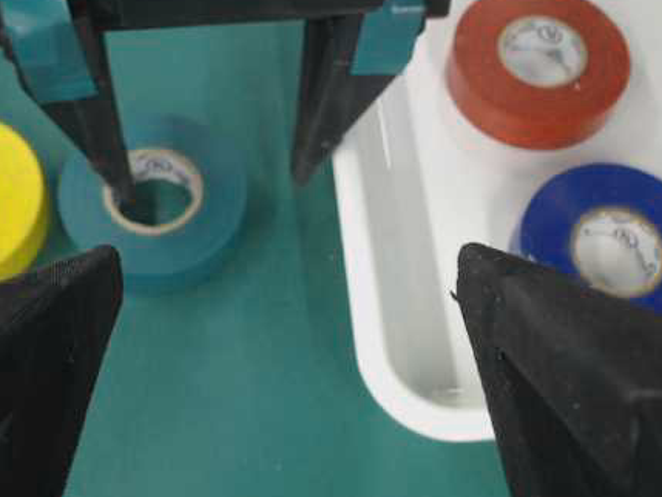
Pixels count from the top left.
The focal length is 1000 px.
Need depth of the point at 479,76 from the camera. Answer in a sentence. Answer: From where the picture was taken, the point at 479,76 is about 399 millimetres away.
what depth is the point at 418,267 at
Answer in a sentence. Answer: The distance from the camera to the point at 418,267 is 379 millimetres.
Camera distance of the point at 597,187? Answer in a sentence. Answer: The distance from the camera to the point at 597,187 is 380 millimetres.
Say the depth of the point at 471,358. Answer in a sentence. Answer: Along the camera's viewing axis, the point at 471,358 is 364 millimetres out.
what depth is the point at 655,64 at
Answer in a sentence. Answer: The point at 655,64 is at a depth of 433 millimetres.
